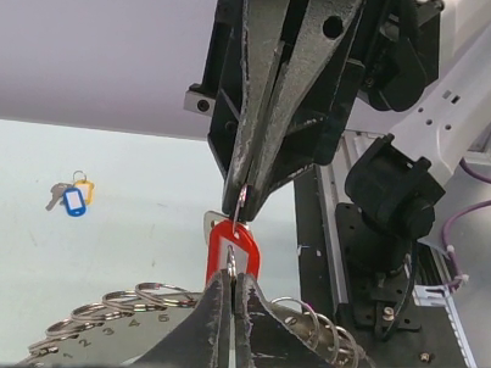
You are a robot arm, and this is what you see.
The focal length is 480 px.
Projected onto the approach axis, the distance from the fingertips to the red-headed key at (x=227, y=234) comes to 24mm.
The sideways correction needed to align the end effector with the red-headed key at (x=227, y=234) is 2mm left.
